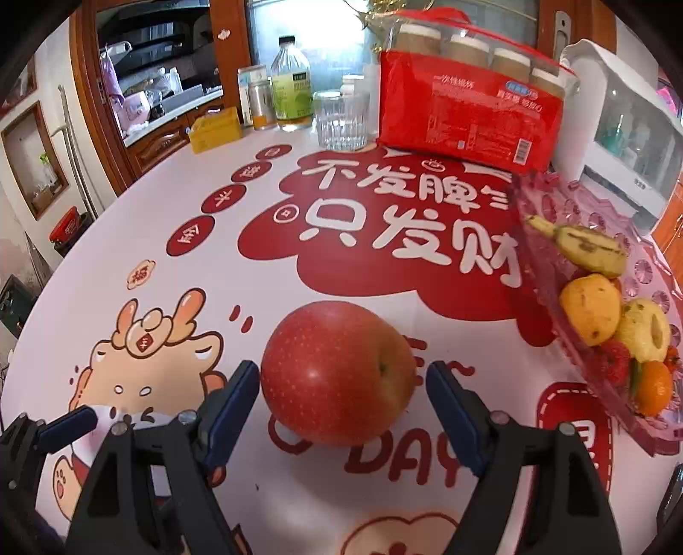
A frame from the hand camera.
Q: closer to camera: the spot at pixel (366, 357) or the spot at pixel (292, 118)? Reply in plain English.
A: Of the spot at pixel (366, 357) and the spot at pixel (292, 118), nearest the camera position is the spot at pixel (366, 357).
Q: Of the spot at pixel (370, 328) and the spot at pixel (509, 468), which one is farther from the camera? Reply in plain English.
A: Of the spot at pixel (509, 468) and the spot at pixel (370, 328), the one farther from the camera is the spot at pixel (370, 328).
Q: farther from camera: the spot at pixel (231, 133) than the spot at pixel (562, 363)? (Y/N)
A: Y
Q: Depth of the spot at pixel (167, 168) from the viewer? Reply in plain English.
A: The distance between the camera and the spot at pixel (167, 168) comes out to 37.8 cm.
